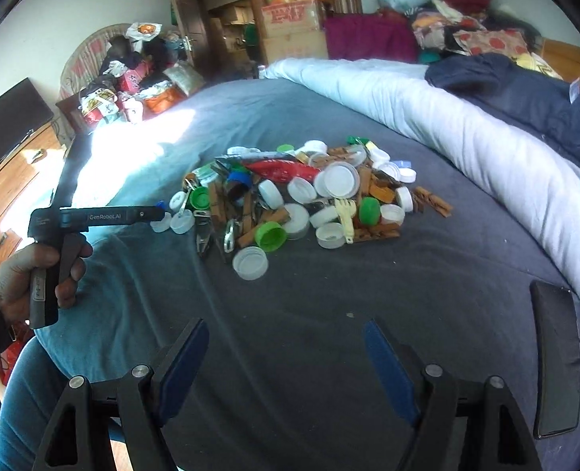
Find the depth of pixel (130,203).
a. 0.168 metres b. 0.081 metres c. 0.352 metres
c.
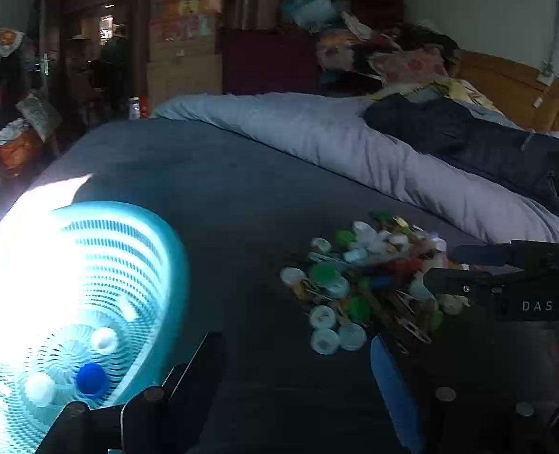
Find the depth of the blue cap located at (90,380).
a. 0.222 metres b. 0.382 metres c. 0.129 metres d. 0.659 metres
a.
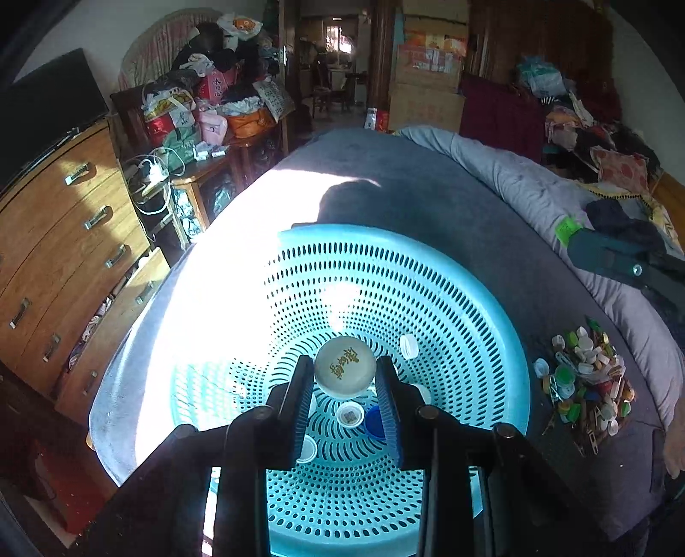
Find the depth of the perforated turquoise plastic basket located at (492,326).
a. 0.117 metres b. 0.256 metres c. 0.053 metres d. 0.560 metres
b.
